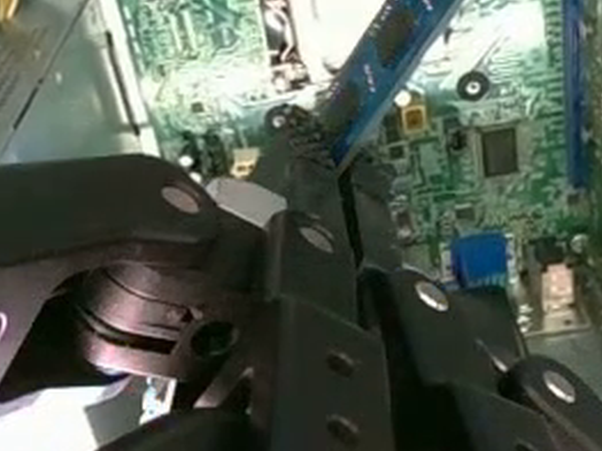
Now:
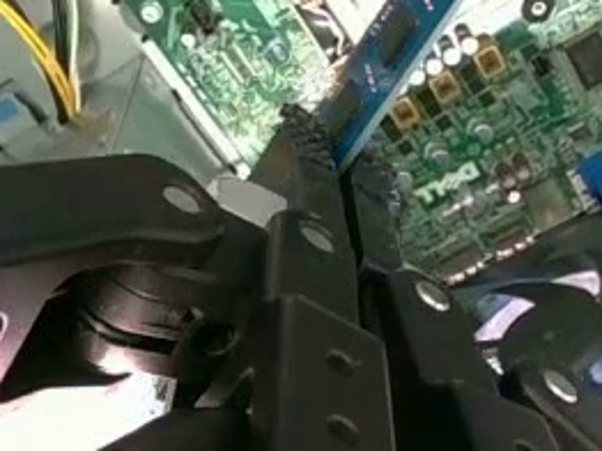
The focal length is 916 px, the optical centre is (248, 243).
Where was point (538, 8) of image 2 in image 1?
[473, 87]
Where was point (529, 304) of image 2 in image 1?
hidden
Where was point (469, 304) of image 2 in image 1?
hidden
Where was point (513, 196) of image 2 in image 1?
hidden
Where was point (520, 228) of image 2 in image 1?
hidden
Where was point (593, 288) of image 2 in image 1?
hidden
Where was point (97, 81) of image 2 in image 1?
out of view
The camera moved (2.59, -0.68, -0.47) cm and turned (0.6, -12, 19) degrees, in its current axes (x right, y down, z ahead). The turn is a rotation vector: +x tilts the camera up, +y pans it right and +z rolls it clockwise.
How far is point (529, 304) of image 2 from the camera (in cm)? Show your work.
Match in image 1: hidden, so can't triangulate
Depth ≈ 30.8 cm
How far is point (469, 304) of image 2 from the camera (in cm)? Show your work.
Match in image 1: hidden, so can't triangulate
Depth ≈ 32.8 cm
